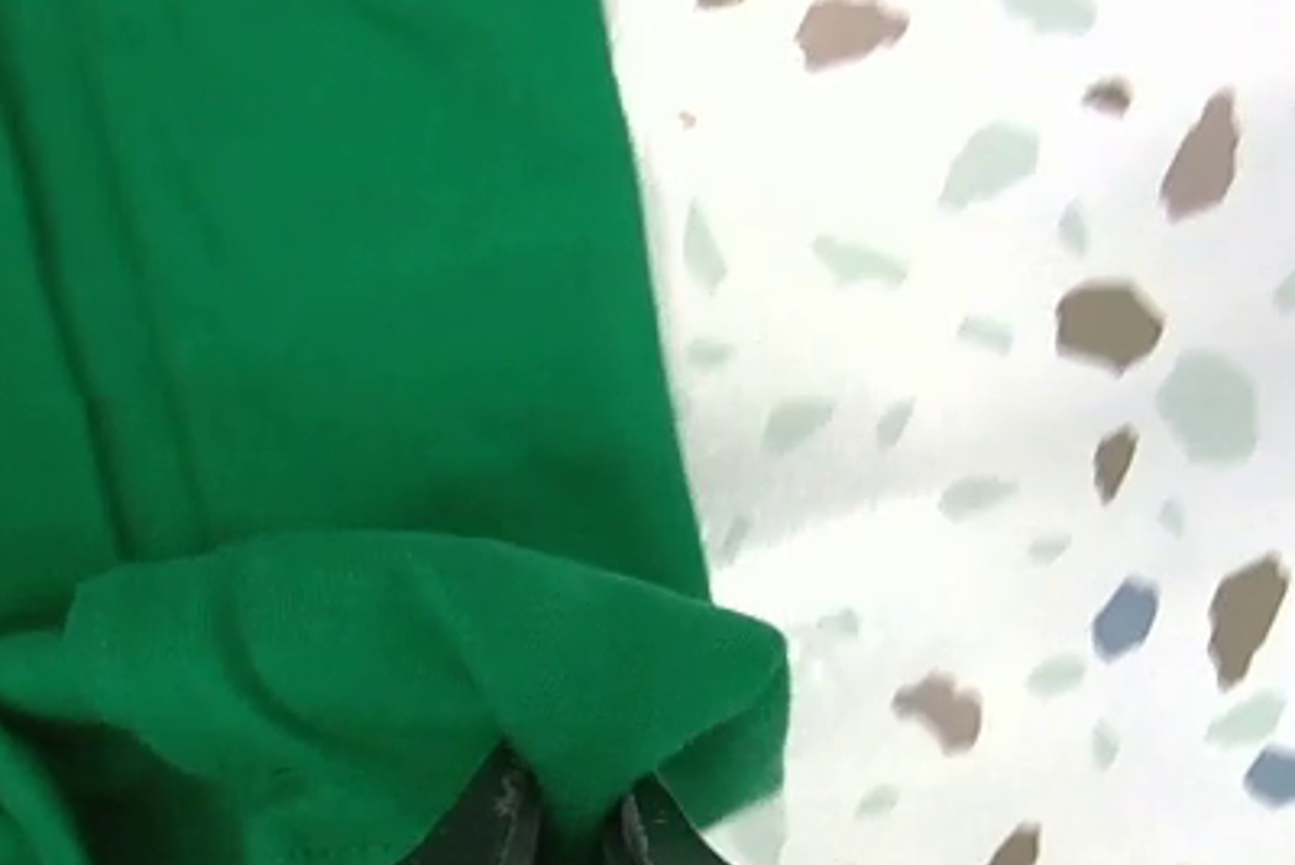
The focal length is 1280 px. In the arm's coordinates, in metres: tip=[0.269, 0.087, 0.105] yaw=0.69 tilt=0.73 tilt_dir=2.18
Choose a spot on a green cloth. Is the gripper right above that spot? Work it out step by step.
Green cloth: pixel (95, 432)
Spot straight below the gripper: (567, 775)
Gap right in the image ~ -0.077 m
Gap up in the image ~ 0.040 m
Image right, in the arm's axes = (cos(yaw), sin(yaw)) = (cos(0.69), sin(0.69)) = (0.771, 0.637)
Image up, in the arm's axes = (-sin(yaw), cos(yaw)) = (-0.637, 0.771)
Move = gap right * image right + gap up * image up = -0.077 * (0.771, 0.637) + 0.040 * (-0.637, 0.771) = (-0.085, -0.018) m
New position = tip + move = (0.269, 0.087) + (-0.085, -0.018) = (0.184, 0.069) m
Distance to move = sqrt((-0.085)**2 + (-0.018)**2) = 0.087 m
Lined up (within 0.02 m)? 0.087 >= 0.02, so no
